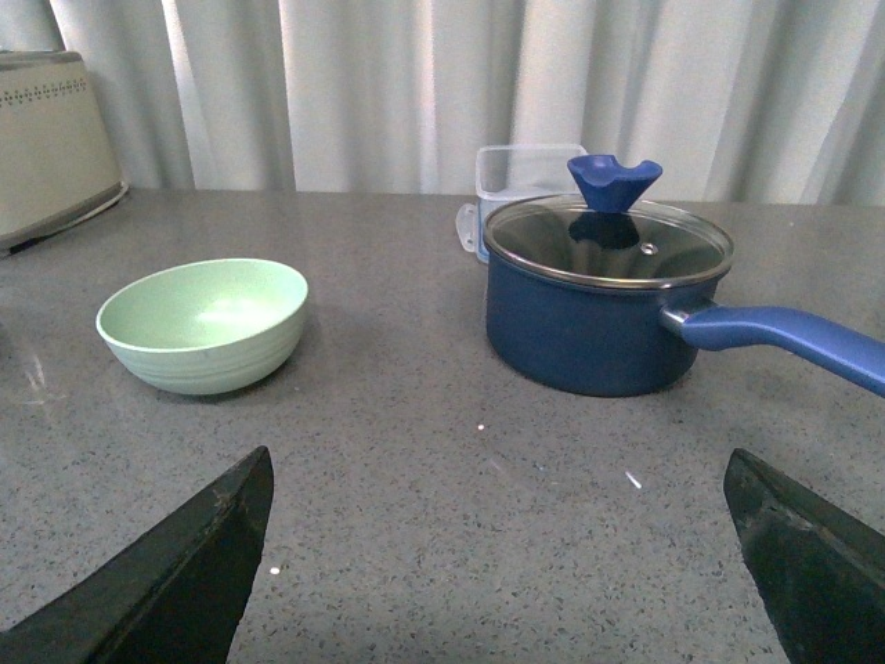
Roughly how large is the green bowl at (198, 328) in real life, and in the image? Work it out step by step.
Actual span ≈ 12.7 cm
Opposite edges: (97, 326), (303, 326)
Apparent span = 303 - 97 = 206 px
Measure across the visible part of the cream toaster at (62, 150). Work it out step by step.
Actual span ≈ 21.3 cm
Opposite edges: (62, 51), (62, 228)
Apparent span = 228 - 51 = 177 px
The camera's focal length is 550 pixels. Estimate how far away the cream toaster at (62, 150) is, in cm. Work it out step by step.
Distance = focal length × actual span / apparent span = 550 × 21.3 / 177 = 66.2 cm
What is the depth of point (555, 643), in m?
0.229
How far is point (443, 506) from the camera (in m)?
0.293
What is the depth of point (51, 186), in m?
0.645
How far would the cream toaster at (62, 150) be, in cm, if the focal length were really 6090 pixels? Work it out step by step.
Distance = focal length × actual span / apparent span = 6090 × 21.3 / 177 = 732.9 cm
